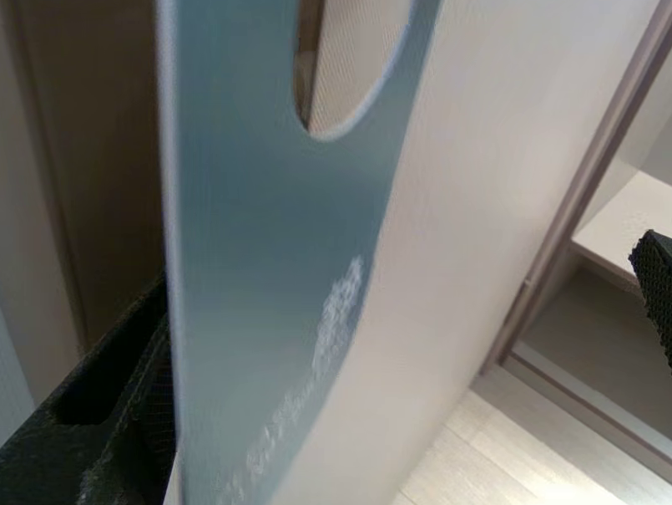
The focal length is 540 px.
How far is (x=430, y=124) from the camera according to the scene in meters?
0.284

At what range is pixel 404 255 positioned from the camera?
359 mm

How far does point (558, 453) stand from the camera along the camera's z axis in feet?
3.187

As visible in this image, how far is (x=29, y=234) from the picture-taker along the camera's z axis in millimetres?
117

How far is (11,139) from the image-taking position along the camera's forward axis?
10.3 cm

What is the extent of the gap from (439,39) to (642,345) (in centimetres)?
101.7

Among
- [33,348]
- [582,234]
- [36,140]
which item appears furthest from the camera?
[582,234]

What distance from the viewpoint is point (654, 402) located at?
0.971 m

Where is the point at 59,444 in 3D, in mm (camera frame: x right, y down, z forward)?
(-38, 26, 76)

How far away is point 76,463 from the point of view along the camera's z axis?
0.240ft

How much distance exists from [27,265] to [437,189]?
0.267 metres

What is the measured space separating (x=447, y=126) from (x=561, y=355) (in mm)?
876

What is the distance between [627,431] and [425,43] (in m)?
0.963

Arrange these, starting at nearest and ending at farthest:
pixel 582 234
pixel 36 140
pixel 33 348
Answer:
pixel 36 140 < pixel 33 348 < pixel 582 234

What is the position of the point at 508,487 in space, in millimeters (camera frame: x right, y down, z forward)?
(311, 423, 930)

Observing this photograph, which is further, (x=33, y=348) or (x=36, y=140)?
(x=33, y=348)

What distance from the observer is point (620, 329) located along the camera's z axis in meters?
1.075

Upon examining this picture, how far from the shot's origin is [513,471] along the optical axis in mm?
950

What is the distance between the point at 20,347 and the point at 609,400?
3.506 feet

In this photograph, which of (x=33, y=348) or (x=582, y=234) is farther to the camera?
(x=582, y=234)

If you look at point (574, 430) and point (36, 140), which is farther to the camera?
point (574, 430)

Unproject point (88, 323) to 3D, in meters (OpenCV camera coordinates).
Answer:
(-0.061, 0.018, 0.138)

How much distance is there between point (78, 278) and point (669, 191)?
1111 millimetres
